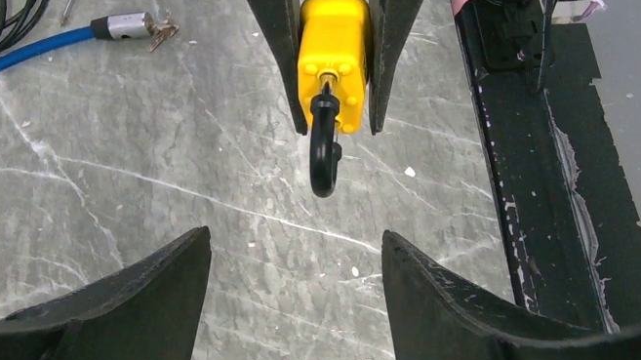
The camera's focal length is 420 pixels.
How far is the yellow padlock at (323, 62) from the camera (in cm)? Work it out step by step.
Actual size: about 2.5 cm
Opposite edges: (298, 61), (366, 65)
Apparent size = sqrt((366 - 298)^2 + (65 - 61)^2) = 68 px
Depth = focal length * actual size / apparent size = 420 * 2.5 / 68 = 15.4 cm
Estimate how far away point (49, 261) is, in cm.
38.1
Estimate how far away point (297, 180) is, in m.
0.398
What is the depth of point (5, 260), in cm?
38.2
